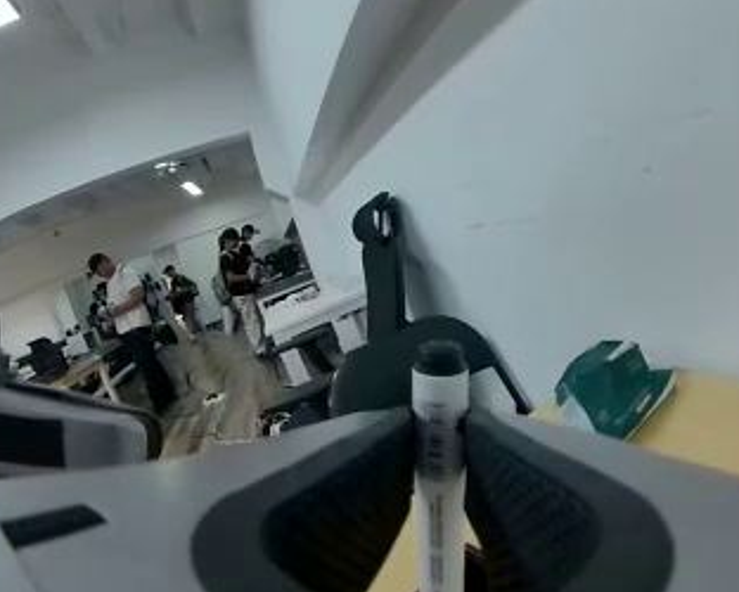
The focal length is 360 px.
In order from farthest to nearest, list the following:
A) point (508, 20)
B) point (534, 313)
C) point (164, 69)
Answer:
point (164, 69) > point (534, 313) > point (508, 20)

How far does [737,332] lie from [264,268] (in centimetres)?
474.8

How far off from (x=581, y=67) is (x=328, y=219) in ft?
7.851

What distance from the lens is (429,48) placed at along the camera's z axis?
0.661 metres

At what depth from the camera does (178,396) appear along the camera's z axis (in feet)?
12.205

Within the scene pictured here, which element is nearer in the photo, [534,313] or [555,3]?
[555,3]

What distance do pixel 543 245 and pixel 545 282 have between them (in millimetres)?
83

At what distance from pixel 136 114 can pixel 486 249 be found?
3.232 m

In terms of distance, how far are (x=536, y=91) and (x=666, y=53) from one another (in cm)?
22.3

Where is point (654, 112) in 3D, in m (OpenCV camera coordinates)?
(0.331, -0.210, 0.300)

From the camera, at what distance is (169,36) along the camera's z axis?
257.4cm

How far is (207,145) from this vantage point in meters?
2.835

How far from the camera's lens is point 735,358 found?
31.9 centimetres

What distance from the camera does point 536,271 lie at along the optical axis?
2.150ft

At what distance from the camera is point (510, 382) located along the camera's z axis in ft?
3.018

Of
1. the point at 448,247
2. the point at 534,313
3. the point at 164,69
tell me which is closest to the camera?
the point at 534,313

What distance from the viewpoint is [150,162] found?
107.83 inches

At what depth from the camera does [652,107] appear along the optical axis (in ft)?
0.985

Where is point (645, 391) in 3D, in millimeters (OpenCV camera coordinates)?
(332, 132, 362)

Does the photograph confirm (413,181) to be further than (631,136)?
Yes

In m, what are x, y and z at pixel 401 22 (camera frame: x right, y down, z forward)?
(0.049, -0.597, 0.648)

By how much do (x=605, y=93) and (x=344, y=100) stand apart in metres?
0.894

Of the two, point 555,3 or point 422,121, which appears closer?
point 555,3
